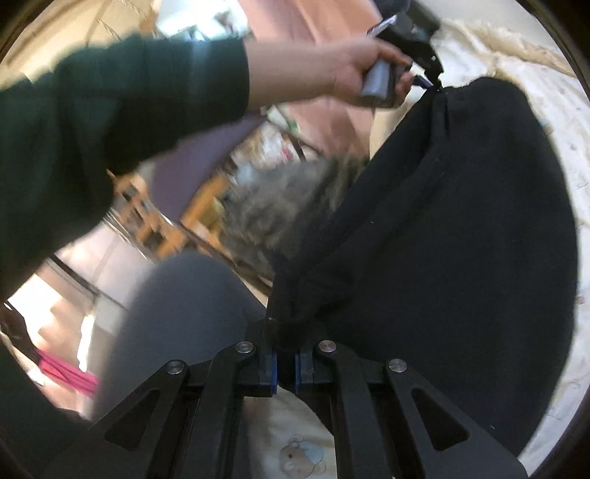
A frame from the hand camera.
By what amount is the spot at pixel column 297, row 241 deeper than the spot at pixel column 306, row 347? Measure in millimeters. About 273 millimeters
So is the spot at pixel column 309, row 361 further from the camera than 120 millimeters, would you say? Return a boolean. False
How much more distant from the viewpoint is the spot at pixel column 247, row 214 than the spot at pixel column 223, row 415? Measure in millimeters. About 402 millimeters
